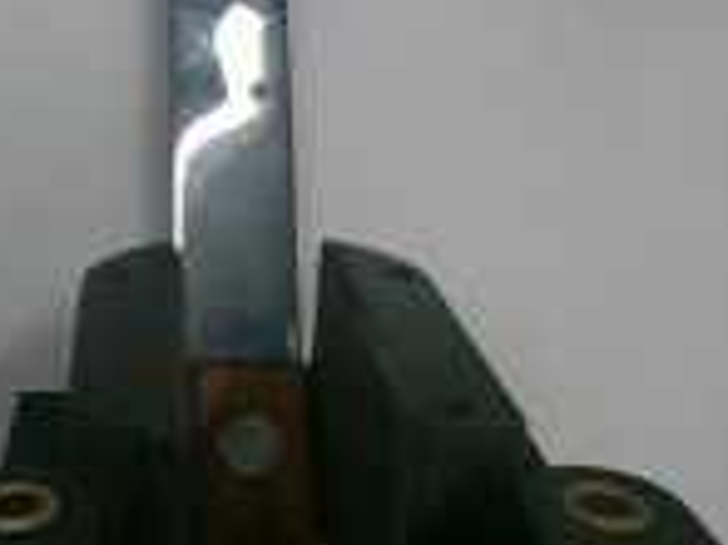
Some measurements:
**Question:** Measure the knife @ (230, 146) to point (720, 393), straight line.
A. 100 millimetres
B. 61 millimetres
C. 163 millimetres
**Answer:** B

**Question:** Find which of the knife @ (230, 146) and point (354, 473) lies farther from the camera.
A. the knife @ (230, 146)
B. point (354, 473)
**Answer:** A

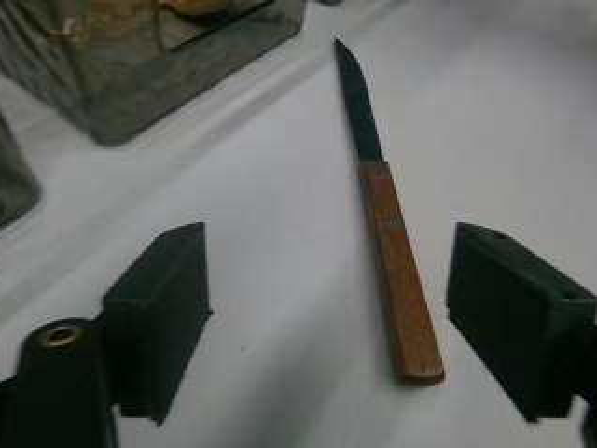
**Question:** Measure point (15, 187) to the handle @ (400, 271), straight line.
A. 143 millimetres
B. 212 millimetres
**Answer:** A

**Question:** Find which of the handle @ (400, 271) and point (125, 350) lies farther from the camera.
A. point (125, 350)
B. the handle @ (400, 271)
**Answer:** B

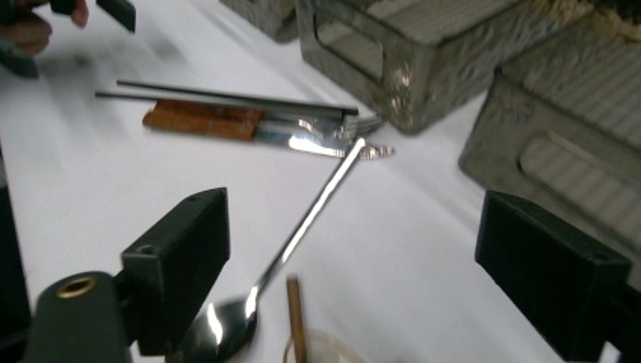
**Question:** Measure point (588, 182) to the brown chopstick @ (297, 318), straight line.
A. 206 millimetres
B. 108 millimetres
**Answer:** A

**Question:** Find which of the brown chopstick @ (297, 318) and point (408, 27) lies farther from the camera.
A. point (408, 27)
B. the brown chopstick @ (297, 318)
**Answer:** A

